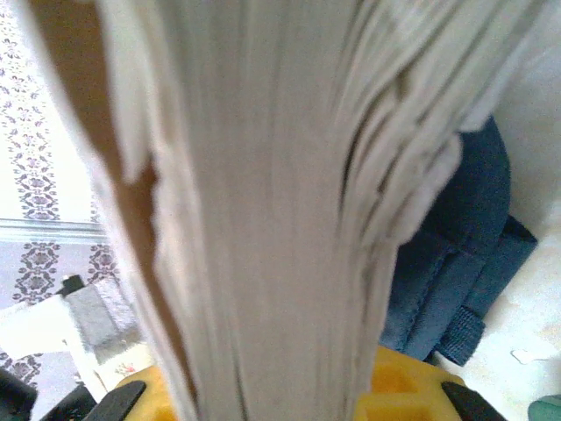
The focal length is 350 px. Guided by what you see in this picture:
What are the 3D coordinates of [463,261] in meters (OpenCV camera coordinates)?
(0.097, 0.025, 0.182)

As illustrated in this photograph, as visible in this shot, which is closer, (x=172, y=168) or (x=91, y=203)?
(x=172, y=168)

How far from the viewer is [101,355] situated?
148 mm

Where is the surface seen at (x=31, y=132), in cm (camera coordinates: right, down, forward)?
(-43.8, -14.4, 59.8)

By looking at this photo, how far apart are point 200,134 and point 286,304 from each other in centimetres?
3.0

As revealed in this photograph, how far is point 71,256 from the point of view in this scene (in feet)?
2.654

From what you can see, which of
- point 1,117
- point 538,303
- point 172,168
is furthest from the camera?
point 1,117

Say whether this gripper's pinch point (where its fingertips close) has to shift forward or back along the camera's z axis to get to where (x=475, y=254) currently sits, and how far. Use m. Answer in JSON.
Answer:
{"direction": "forward", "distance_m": 0.087}

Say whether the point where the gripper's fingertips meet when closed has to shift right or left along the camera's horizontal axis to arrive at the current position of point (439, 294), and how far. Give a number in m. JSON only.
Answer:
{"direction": "right", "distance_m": 0.087}

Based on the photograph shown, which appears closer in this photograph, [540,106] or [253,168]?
[253,168]

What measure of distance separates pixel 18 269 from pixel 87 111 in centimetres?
89.8

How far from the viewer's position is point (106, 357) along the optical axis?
0.494ft

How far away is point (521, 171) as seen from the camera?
0.598 ft

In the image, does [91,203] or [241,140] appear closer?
[241,140]

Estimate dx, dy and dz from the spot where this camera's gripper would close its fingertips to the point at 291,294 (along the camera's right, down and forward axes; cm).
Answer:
(0.1, -2.2, -3.8)

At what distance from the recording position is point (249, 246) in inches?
2.09

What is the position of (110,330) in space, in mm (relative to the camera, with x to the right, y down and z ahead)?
(-75, 51, 151)

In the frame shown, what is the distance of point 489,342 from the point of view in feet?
0.626

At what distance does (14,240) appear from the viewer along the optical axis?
0.775 metres

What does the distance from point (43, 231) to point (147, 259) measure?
0.916 metres

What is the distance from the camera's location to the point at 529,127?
180mm

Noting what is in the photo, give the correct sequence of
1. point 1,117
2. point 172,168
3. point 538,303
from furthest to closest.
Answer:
point 1,117, point 538,303, point 172,168

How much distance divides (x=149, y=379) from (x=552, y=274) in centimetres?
18.7

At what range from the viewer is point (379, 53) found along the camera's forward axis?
0.052 metres

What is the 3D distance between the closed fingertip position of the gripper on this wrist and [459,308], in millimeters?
136

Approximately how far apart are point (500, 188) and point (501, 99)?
5.5cm

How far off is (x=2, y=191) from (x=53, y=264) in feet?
0.617
